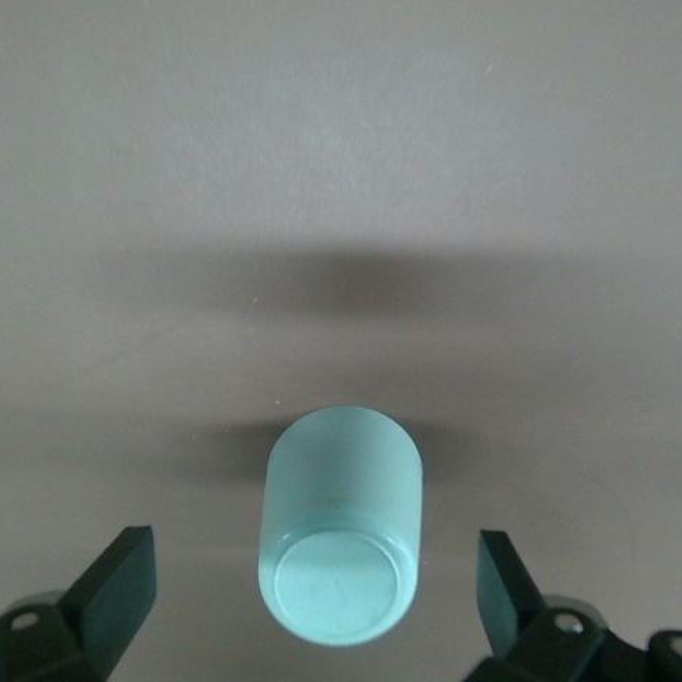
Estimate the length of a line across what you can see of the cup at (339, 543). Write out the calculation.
Physical span ≈ 10.0 cm
Edges: (333, 646), (349, 406)
Span in pixels = √((349 - 333)² + (646 - 406)²) = 241 px
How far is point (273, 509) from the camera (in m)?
0.206
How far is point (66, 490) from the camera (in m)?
0.271
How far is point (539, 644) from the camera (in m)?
0.099
